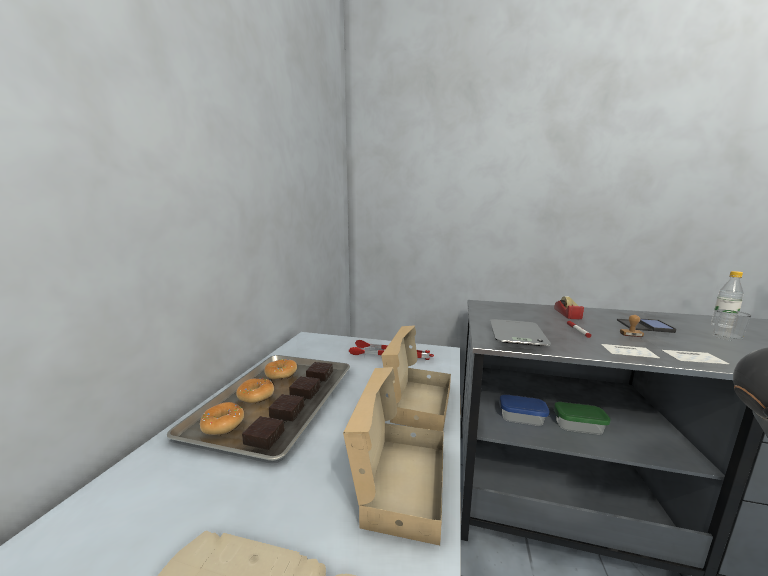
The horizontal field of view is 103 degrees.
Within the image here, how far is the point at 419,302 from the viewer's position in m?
1.757

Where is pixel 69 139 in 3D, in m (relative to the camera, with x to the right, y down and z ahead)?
(-0.514, -0.243, 0.495)

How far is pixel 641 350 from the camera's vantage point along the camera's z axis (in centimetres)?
95.7

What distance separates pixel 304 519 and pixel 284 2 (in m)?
1.469

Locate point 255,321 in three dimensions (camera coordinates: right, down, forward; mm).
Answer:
(-419, 109, 988)

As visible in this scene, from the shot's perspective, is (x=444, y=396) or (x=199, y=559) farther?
(x=444, y=396)

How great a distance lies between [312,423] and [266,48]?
1121mm

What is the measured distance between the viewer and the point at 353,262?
1800mm

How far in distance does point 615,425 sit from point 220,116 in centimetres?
167.0

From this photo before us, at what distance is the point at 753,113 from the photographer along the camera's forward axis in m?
1.246

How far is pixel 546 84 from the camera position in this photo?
1390mm

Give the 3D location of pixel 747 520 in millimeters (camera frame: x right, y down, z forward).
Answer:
(1084, 693, 904)

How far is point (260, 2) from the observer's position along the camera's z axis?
0.922 m

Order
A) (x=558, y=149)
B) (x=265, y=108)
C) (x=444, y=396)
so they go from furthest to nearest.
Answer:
(x=558, y=149)
(x=265, y=108)
(x=444, y=396)

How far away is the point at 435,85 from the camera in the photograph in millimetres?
1498

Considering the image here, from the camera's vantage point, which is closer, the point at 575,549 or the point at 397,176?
the point at 575,549

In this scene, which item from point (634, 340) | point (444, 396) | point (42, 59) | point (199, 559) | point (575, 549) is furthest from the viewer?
point (575, 549)

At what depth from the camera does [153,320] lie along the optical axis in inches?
25.66

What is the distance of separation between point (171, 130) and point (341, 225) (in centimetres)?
102.1

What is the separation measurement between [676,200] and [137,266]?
2.002 metres

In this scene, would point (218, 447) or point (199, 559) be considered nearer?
point (199, 559)

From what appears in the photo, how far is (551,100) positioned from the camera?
1.399m

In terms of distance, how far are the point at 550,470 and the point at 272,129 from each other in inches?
70.21
